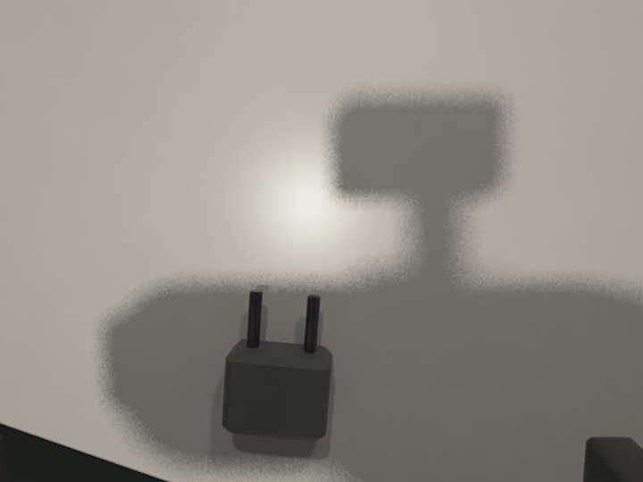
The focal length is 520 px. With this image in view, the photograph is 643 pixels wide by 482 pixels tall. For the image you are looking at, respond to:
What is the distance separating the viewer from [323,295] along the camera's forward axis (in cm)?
17.7

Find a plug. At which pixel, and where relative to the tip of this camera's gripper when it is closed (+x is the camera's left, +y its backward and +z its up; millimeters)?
[278,381], offset (8, -64, -1)

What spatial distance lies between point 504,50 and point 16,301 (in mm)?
187

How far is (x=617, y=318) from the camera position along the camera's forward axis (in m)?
0.173

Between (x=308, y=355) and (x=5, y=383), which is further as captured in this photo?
(x=5, y=383)

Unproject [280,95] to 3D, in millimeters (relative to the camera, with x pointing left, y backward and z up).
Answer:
(13, -171, 48)

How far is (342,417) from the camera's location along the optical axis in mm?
182

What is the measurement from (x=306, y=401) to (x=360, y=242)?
0.054 metres

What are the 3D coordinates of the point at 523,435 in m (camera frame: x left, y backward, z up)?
(-0.070, -0.179, -0.067)

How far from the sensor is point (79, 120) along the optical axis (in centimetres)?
17.5

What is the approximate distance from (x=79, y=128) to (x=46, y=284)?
2.20 inches

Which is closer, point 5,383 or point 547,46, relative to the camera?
point 547,46

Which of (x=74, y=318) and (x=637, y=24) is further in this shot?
(x=74, y=318)

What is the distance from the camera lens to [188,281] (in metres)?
0.179

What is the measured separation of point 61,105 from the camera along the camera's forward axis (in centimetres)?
17.5

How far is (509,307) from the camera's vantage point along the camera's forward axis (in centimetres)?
17.4

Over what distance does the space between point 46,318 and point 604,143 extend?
199 millimetres

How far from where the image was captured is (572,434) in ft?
0.584
